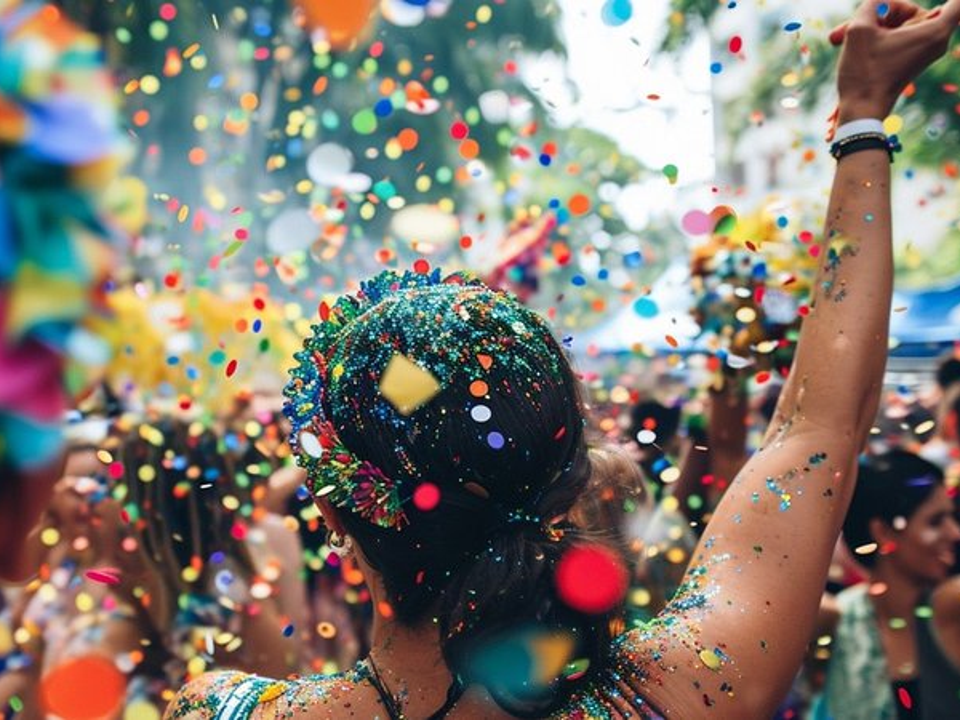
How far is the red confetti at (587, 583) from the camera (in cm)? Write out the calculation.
Edges: (555, 578), (628, 578)
True size ≈ 10.2 cm
Size in pixels = 628 - 555 = 73 px
Focal length ≈ 990 px
Distance from the camera = focal length * true size / size in pixels = 990 * 10.2 / 73 = 138.3 cm
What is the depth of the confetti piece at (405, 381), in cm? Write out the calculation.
Edges: (390, 359), (430, 400)
True size ≈ 7.5 cm
Size in pixels = sqrt((430 - 390)^2 + (400 - 359)^2) = 57 px
Distance from the camera = focal length * true size / size in pixels = 990 * 7.5 / 57 = 130.3 cm
